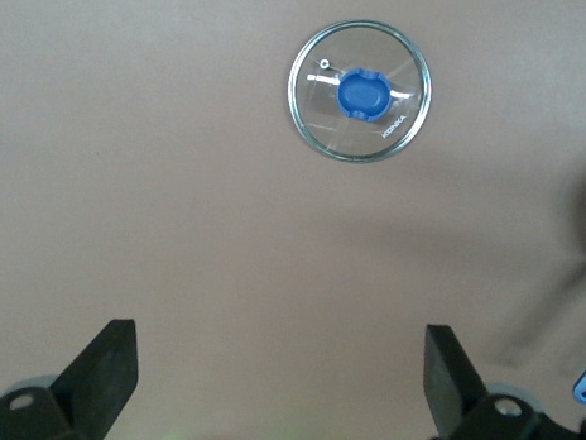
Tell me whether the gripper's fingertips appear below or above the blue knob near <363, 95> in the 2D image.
below
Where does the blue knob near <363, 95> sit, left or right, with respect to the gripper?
right
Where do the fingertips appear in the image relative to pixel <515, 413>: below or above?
above
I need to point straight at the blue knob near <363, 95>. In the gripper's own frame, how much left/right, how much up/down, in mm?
66 right, then 108 up
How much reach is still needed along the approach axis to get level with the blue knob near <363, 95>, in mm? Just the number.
394
